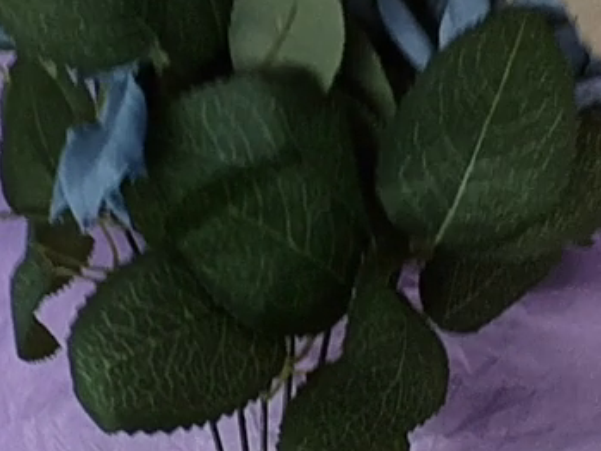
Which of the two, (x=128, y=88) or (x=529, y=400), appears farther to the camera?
(x=529, y=400)

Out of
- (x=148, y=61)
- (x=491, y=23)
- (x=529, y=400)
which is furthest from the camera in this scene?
(x=529, y=400)

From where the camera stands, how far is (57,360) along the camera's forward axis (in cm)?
26.3

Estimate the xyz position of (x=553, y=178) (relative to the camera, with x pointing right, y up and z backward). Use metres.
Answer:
(0.045, 0.008, -0.097)

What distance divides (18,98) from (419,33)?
100 mm

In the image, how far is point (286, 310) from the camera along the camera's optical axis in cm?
11.2

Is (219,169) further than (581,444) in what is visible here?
No

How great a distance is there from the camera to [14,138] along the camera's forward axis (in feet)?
0.460

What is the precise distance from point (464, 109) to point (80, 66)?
7.7 centimetres

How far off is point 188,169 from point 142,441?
15.6 cm

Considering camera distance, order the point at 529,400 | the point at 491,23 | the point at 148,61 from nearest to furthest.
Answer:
1. the point at 491,23
2. the point at 148,61
3. the point at 529,400

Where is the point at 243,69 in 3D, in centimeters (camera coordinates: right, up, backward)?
(-1.2, 3.5, -12.7)

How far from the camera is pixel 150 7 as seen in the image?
0.116 meters

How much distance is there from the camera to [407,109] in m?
0.107

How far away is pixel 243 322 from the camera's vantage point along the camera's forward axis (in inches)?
4.47

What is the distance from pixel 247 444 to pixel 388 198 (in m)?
0.124

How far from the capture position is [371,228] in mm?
119

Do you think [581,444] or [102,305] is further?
[581,444]

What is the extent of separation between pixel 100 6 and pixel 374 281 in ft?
0.259

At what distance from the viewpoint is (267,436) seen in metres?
0.191

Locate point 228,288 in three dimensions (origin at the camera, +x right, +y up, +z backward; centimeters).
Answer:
(-1.3, -1.2, -10.9)

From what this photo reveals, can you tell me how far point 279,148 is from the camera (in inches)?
4.34
